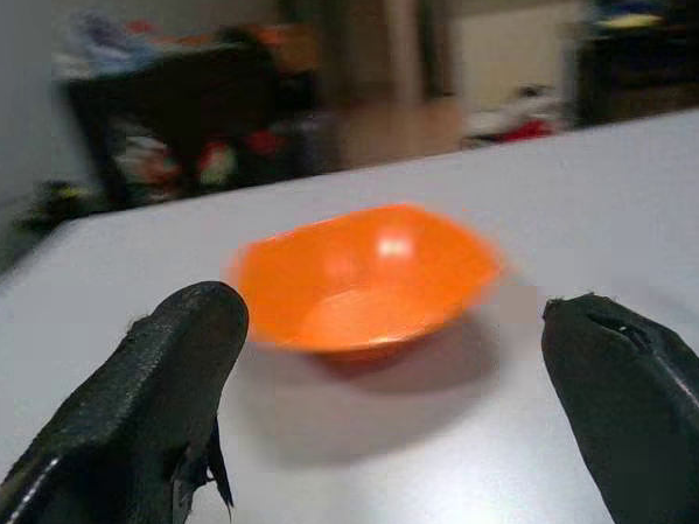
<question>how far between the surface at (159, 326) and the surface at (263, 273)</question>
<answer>The surface at (159, 326) and the surface at (263, 273) are 303 millimeters apart.</answer>
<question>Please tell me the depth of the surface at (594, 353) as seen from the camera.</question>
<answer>The camera's distance to the surface at (594, 353) comes out to 81 millimeters.</answer>
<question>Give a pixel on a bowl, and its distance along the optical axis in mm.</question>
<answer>(368, 274), 400 millimeters</answer>
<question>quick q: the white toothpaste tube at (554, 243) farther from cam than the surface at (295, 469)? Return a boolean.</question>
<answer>I don't see the white toothpaste tube anywhere in the frame.</answer>
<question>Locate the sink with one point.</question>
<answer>This image doesn't seem to have a sink in it.</answer>
